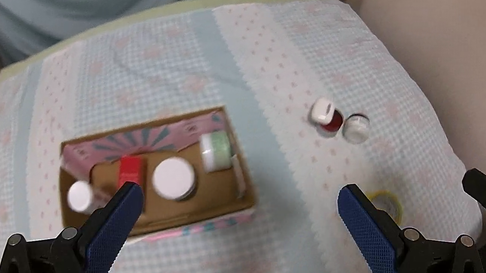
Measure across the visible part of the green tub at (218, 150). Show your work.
Physical span ≈ 7.2 cm
Edge pixels: (212, 132), (220, 170)
Apparent span = √((220 - 212)² + (170 - 132)²) = 39 px
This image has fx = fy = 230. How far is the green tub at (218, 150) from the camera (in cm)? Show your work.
Distance = focal length × physical span / apparent span = 230 × 7.2 / 39 = 42.5 cm
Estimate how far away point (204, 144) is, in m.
0.414
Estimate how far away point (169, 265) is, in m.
0.352
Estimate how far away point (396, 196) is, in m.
0.420
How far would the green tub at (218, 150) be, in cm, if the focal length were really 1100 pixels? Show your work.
Distance = focal length × physical span / apparent span = 1100 × 7.2 / 39 = 203.1 cm
